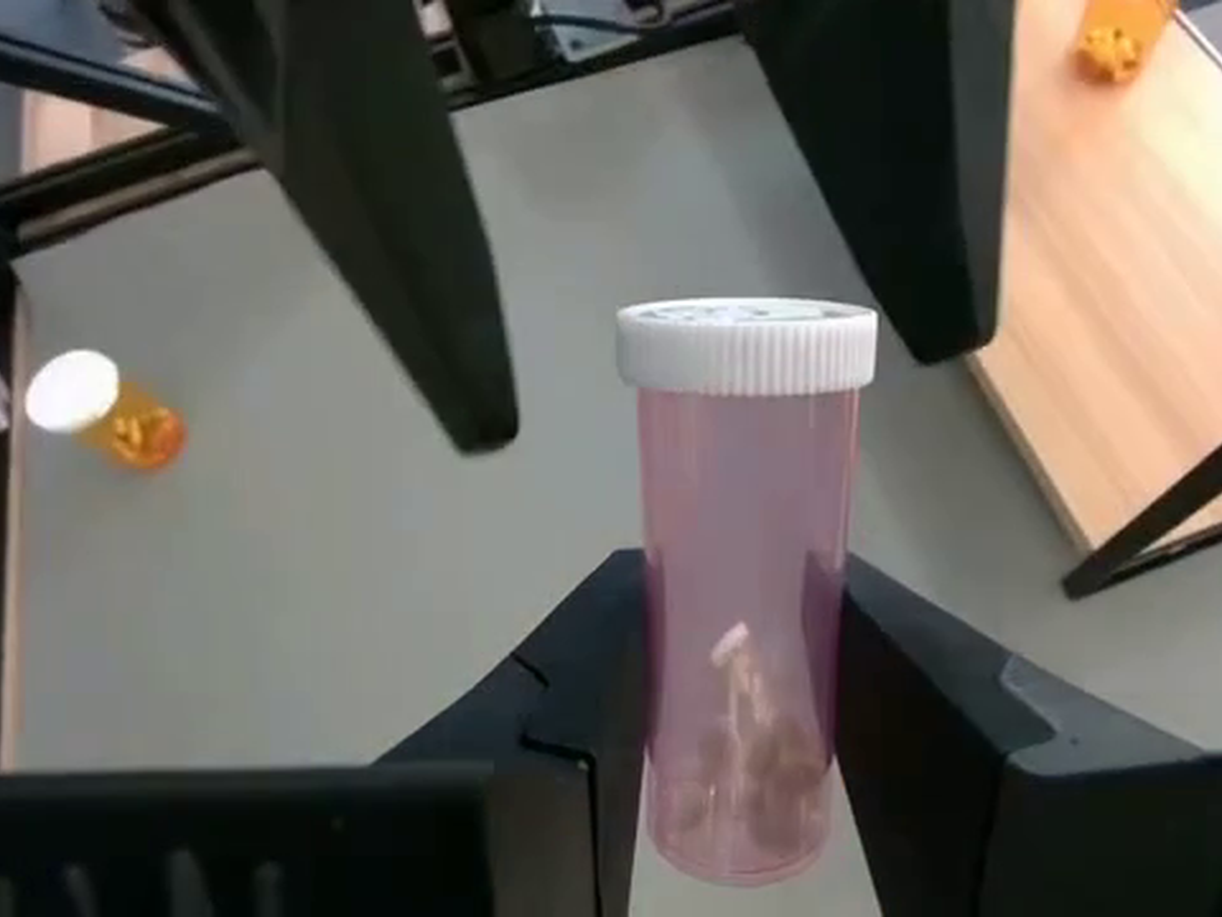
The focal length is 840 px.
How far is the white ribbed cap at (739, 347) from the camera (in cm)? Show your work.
True size ≈ 2.4 cm
Edge pixels: (619, 347), (874, 347)
Size in pixels = 874 − 619 = 255 px
Depth = focal length × true size ÷ size in pixels = 840 × 2.4 ÷ 255 = 7.9 cm
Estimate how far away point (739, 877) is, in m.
0.093
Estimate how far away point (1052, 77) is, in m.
0.443
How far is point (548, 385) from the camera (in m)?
0.458
